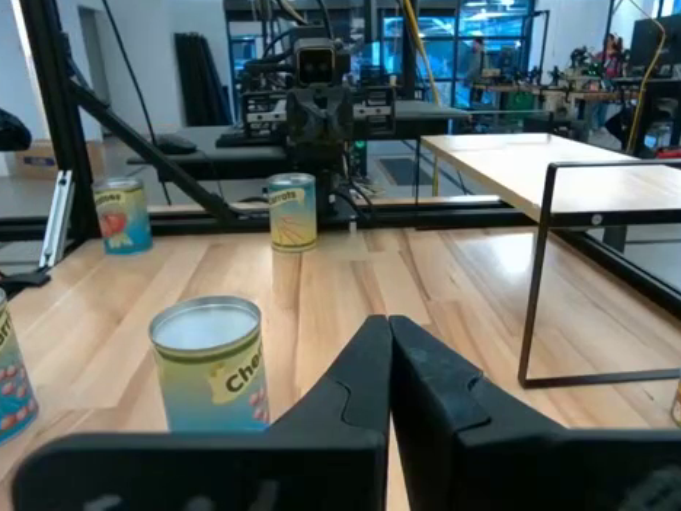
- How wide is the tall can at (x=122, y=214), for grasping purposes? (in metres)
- Approx. 0.061 m.
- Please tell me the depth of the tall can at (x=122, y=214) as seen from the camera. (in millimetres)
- Approx. 644 mm.
